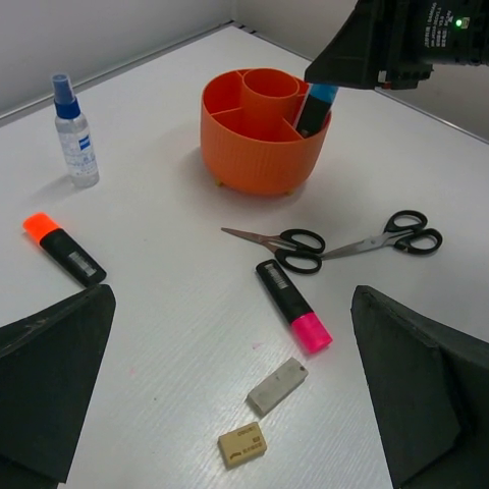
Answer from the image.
How far ahead of the fingertips is the grey eraser at [277, 385], measured along the gripper's pointing direction? Measure in cm. Round it. Spell it out.
four centimetres
Figure out the distance from the fingertips to the orange cap at [41, 226]. Measure in cm. Round it. Spell it out.
thirty-two centimetres
Horizontal alignment with the pink cap at [311, 332] requires moving which way, left or right?
right
How far is it from the fingertips to the beige eraser at [242, 444]? Measure in cm. Round it. Spell it out.
twenty centimetres
